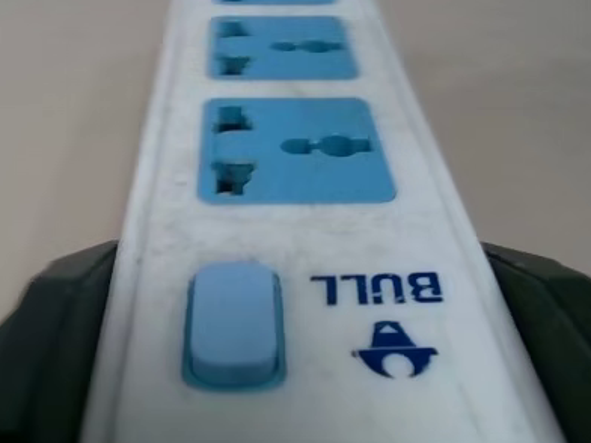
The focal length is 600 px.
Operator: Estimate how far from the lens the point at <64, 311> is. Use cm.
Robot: Close to 6.8 cm.
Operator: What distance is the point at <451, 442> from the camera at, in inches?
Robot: Close to 2.6 in.
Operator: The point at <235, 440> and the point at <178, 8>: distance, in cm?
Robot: Somewhere around 11.9 cm.
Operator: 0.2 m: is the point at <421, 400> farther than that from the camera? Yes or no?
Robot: no
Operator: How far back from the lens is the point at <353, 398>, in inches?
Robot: 2.7 in.
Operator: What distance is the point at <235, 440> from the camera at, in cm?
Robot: The point at <235, 440> sits about 6.4 cm away.
